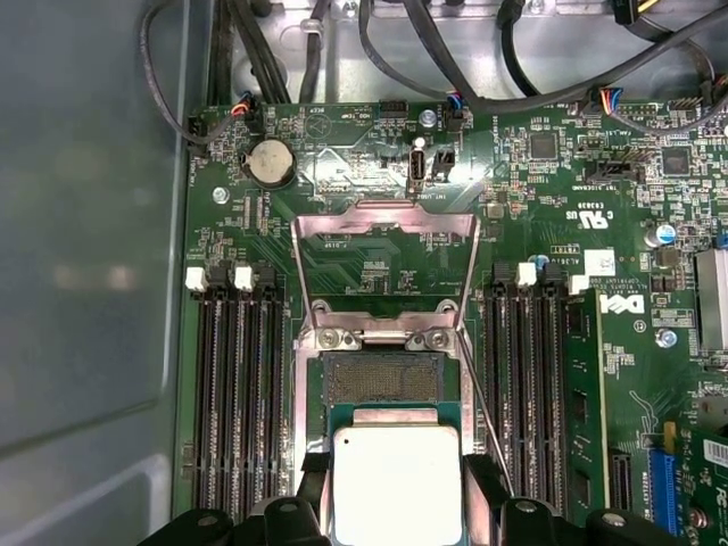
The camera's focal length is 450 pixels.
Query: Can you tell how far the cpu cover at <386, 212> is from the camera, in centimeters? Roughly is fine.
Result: The camera sees the cpu cover at <386, 212> at a depth of 14 cm.
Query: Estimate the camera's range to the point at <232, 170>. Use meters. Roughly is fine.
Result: The point at <232, 170> has a depth from the camera of 0.21 m.
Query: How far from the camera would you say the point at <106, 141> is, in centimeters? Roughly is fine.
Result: The distance between the lens and the point at <106, 141> is 15 cm.
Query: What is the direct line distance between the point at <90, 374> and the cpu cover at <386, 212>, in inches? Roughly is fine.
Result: The actual distance between the point at <90, 374> and the cpu cover at <386, 212> is close to 4 in.
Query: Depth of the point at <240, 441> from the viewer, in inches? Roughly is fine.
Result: From where the picture was taken, the point at <240, 441> is about 8 in away.
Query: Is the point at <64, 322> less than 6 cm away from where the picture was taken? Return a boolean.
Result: False
